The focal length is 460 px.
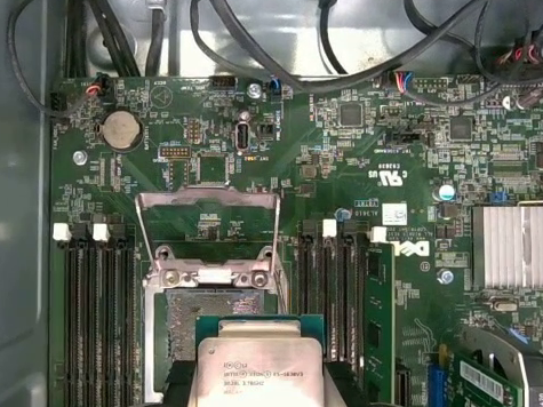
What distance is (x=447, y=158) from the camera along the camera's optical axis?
248 mm

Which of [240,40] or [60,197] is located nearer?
[240,40]

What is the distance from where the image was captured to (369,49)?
26.1 centimetres

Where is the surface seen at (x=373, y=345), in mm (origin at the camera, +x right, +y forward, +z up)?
(49, 227, -70)

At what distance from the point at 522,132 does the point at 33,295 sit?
270mm

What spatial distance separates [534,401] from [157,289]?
17.1cm

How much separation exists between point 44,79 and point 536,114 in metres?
0.262

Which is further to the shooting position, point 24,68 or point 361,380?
point 361,380

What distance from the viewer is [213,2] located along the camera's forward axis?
0.595 feet

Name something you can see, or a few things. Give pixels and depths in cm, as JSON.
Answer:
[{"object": "heatsink", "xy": [524, 246], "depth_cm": 23.7}, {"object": "cover", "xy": [208, 223], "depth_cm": 24.0}, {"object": "cpu", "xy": [260, 398], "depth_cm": 15.4}]

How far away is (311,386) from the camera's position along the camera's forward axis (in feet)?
0.510

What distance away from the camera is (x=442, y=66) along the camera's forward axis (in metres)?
0.259

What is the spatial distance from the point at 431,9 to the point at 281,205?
0.466 feet

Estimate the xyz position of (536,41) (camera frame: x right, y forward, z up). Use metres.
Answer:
(0.134, 0.240, 0.082)

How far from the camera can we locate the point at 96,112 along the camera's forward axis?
0.240 metres

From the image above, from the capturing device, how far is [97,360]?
234 millimetres

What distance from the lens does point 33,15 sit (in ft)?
0.718

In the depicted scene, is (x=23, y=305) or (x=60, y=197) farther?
(x=60, y=197)
